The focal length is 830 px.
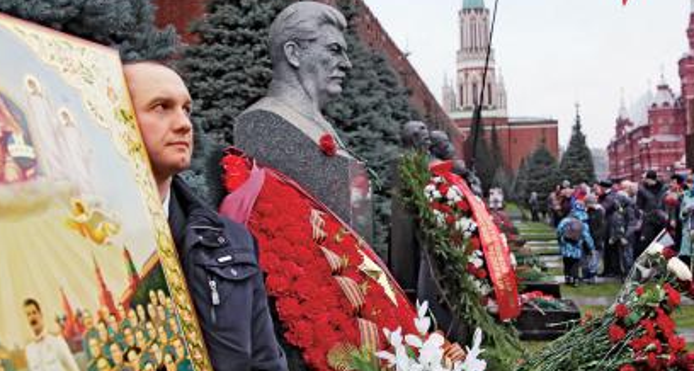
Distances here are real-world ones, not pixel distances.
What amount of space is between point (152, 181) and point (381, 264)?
7.00 ft

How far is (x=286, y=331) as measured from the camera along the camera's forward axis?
3310 millimetres

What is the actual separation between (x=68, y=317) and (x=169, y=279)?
38cm

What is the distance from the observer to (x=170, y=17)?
15502mm

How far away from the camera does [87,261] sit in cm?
138

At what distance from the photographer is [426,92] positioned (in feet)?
175

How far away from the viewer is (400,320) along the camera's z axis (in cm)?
359

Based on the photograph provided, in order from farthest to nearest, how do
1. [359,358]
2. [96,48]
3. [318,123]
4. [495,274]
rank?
[495,274] > [318,123] > [359,358] > [96,48]

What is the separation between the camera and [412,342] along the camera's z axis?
10.2 feet

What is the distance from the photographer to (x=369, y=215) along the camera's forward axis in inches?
160

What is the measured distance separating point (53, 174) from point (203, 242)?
2.06ft

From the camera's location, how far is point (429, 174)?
551 centimetres

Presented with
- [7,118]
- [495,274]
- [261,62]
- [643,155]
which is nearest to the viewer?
[7,118]

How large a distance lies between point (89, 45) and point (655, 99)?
7677 cm

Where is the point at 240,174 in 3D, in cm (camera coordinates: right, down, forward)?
(-46, -5, 363)

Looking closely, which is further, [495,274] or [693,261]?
[693,261]

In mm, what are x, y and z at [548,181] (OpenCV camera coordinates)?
(14399, -302, 59067)

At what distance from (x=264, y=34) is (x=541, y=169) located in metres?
53.3

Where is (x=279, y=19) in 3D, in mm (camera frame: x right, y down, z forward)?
(-319, -790, 4028)

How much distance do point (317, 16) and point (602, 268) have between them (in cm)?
1738

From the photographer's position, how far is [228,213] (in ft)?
11.4

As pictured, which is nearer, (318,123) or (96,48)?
(96,48)

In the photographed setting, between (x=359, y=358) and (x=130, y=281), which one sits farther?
(x=359, y=358)
